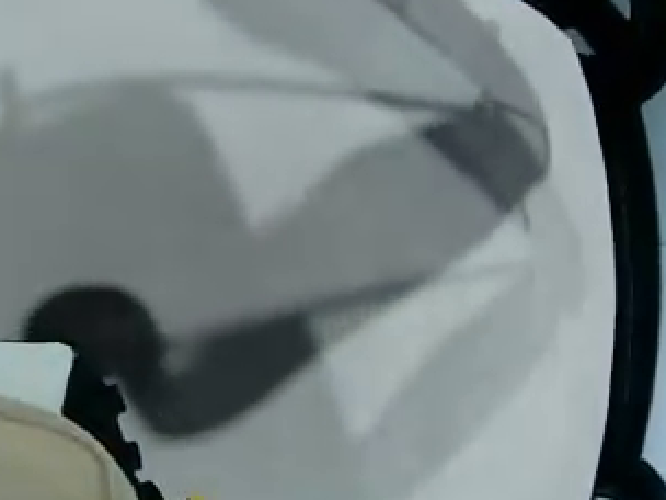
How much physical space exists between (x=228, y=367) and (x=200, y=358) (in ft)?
0.059

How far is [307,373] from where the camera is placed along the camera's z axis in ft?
0.913

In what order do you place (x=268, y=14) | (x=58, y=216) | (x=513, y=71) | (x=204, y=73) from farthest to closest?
(x=513, y=71)
(x=268, y=14)
(x=204, y=73)
(x=58, y=216)

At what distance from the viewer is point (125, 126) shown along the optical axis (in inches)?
8.77

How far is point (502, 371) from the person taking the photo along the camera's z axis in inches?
16.10

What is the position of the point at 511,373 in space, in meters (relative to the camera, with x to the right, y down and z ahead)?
(0.180, 0.107, 0.419)

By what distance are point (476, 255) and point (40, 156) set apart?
329 millimetres

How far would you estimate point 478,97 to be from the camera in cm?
41.0

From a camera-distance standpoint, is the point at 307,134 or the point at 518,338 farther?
the point at 518,338

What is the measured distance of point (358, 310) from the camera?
304 millimetres

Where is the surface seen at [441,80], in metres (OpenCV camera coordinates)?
(0.102, -0.146, 0.378)

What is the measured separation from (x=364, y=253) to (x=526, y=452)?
1.050 ft

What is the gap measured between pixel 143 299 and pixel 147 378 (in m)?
0.042

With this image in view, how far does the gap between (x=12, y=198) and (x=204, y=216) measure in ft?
0.337

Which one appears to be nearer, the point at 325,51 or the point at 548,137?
the point at 325,51

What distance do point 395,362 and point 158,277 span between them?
178 mm

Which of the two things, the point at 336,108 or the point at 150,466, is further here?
the point at 336,108

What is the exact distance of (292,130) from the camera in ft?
0.929

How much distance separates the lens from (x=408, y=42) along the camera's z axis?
1.180 ft

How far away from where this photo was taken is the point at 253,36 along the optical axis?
10.78 inches

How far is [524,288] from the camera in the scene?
1.426 ft

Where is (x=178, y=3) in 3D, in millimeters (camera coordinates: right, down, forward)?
(-79, -155, 246)

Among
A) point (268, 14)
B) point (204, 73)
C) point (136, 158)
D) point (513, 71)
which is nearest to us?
point (136, 158)
